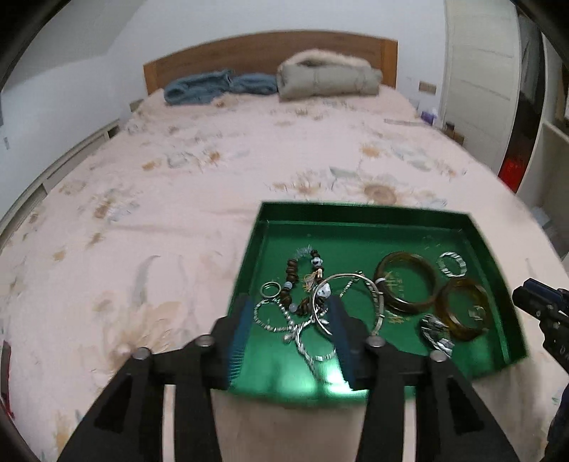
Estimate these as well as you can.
Q: So how far away from us is pixel 294,95 in this picture?
a. 73.0 in
b. 34.3 in
A: b
Q: whats closer to the camera pixel 291,82 or pixel 323,164
a. pixel 291,82
b. pixel 323,164
A: b
Q: How far from pixel 291,82 is pixel 293,69?
a. 4.1 in
b. 8.1 in
A: a
Q: Does pixel 346,234 or pixel 141,332 sit farther from the camera?
a. pixel 141,332
b. pixel 346,234
A: b
Q: Is pixel 293,69 nearer the camera than pixel 314,175, or is it the reverse?
a. pixel 314,175
b. pixel 293,69
A: a
Q: What's the as-the-crow-flies distance from pixel 346,234 to pixel 294,95?
a. 36.1 in
b. 19.1 in
A: a
